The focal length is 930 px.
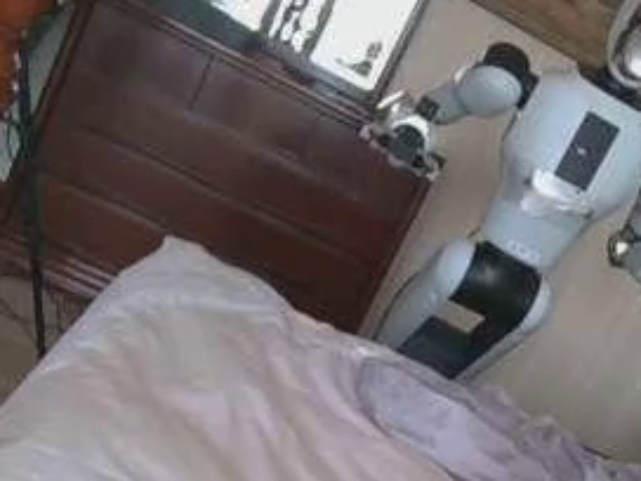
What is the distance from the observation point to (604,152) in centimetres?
178.1

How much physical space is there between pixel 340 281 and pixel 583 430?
1.324 metres

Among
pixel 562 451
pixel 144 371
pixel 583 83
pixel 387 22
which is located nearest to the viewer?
pixel 144 371

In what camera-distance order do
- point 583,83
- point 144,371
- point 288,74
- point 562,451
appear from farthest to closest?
1. point 288,74
2. point 583,83
3. point 562,451
4. point 144,371

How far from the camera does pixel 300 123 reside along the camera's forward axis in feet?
9.708

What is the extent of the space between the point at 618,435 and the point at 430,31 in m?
1.755

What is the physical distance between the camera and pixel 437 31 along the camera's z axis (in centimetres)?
335.1

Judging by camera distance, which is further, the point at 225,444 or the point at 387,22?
the point at 387,22

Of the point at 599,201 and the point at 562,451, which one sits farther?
the point at 599,201

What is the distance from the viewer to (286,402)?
1.148 metres

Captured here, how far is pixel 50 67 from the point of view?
3.020 metres

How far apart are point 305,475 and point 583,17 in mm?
2759

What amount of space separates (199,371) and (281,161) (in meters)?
1.937

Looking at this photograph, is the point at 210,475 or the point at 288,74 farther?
the point at 288,74

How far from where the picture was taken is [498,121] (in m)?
3.440

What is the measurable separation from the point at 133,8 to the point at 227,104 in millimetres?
371

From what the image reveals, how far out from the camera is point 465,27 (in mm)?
3349

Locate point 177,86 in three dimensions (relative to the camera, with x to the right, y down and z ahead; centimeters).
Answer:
(-41.2, -45.2, 292.5)

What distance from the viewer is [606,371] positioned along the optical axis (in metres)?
3.590

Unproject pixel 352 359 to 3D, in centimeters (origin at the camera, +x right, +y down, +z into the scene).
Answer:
(5.0, 18.2, 140.9)

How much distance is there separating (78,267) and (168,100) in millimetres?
597

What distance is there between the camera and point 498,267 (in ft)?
6.338

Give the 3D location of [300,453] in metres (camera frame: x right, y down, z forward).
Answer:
(-0.021, 0.233, 1.007)
